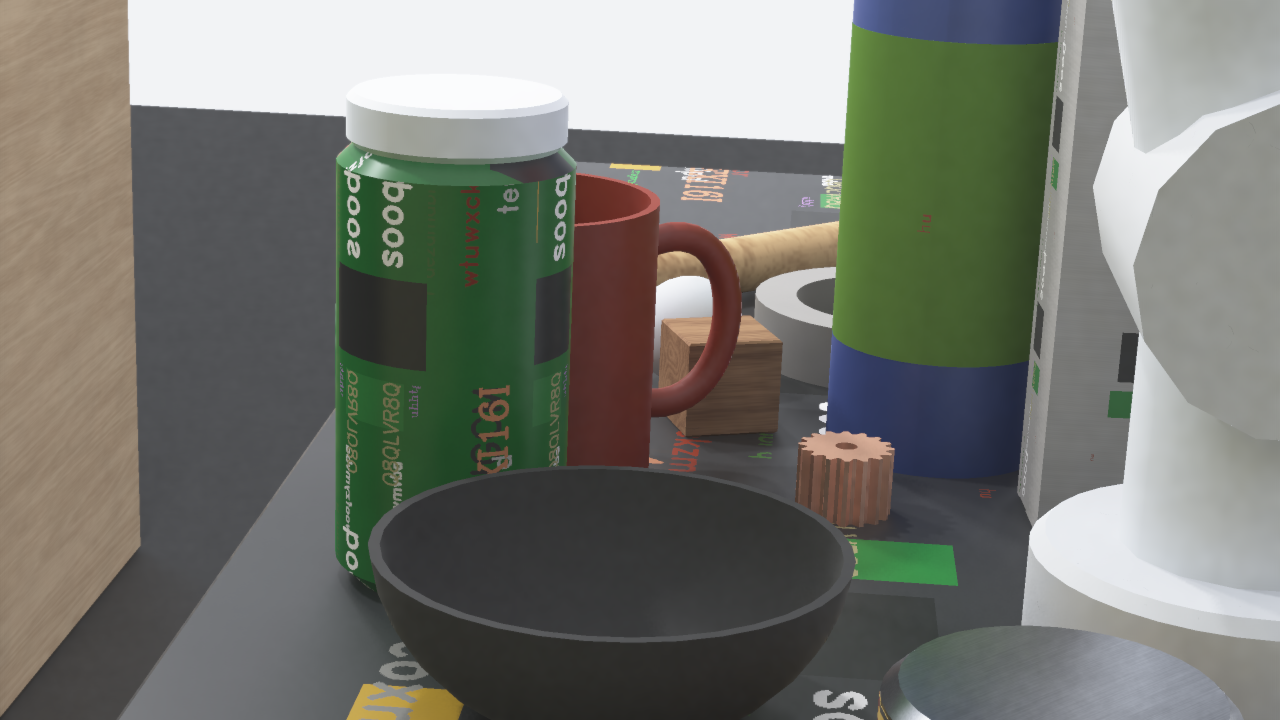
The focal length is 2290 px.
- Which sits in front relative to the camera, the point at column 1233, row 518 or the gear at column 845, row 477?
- the point at column 1233, row 518
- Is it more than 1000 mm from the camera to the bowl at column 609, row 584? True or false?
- false
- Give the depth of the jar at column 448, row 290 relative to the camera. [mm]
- 629 mm
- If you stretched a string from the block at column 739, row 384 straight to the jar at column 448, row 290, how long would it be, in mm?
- 211 mm
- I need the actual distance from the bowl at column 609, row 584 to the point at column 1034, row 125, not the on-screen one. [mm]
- 231 mm
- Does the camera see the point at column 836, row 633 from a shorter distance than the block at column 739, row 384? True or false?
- true
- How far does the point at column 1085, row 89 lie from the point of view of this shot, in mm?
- 694 mm
